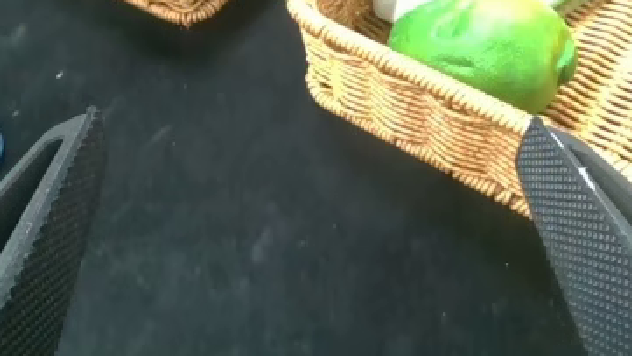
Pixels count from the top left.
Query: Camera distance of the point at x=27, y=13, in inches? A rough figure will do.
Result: 15 inches
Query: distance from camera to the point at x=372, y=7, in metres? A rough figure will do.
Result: 0.32 metres
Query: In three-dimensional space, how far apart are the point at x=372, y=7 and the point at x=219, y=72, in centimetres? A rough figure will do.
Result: 10 centimetres
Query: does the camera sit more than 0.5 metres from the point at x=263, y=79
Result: no
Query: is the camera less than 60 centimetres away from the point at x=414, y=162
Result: yes
